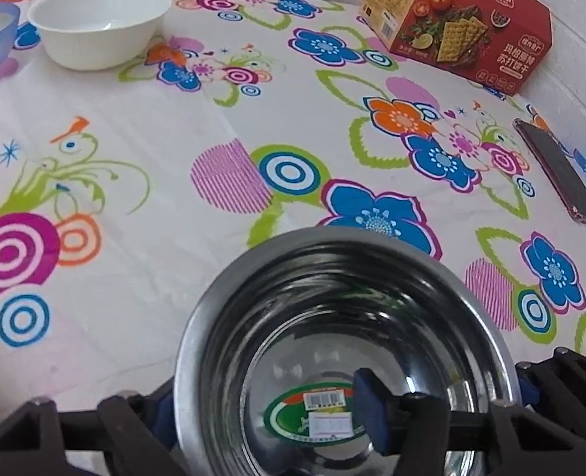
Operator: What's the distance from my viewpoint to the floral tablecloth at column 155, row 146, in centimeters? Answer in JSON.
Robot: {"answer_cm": 23.5}
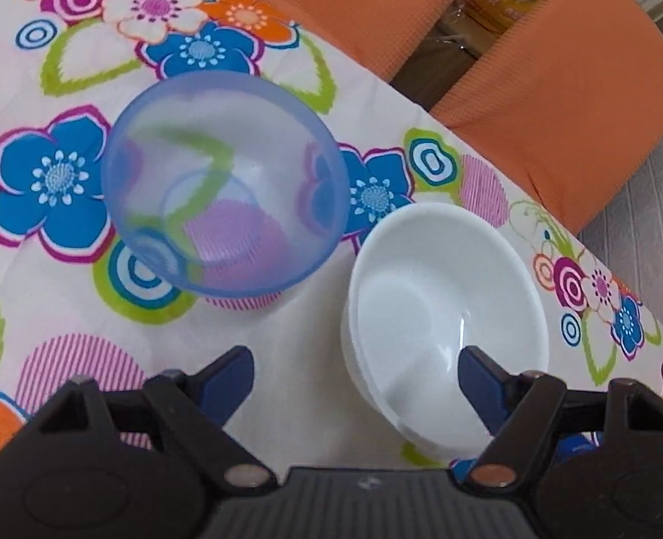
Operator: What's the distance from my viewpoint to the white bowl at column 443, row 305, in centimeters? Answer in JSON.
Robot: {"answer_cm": 22.8}
